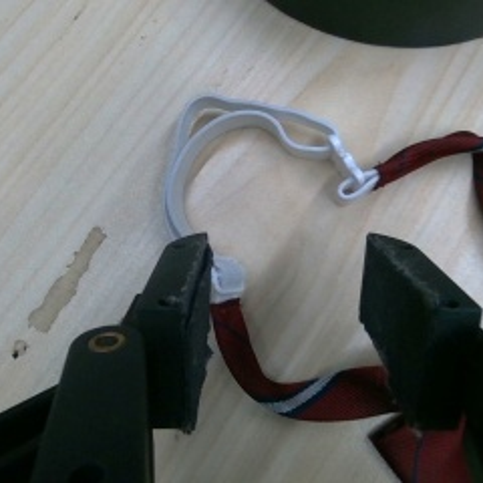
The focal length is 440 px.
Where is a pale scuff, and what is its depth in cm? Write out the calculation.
Pixel: (65, 280)
Edge pixels: (34, 329), (104, 233)
Span in the image = √((104 − 34)² + (329 − 233)²) = 119 px
True span ≈ 3.9 cm
Depth = focal length × true span ÷ span in the image = 440 × 3.9 ÷ 119 = 14.4 cm
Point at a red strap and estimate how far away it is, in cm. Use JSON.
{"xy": [294, 391], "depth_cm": 13.2}
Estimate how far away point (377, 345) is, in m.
0.094
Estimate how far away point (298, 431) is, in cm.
13.3
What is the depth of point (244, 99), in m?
0.142
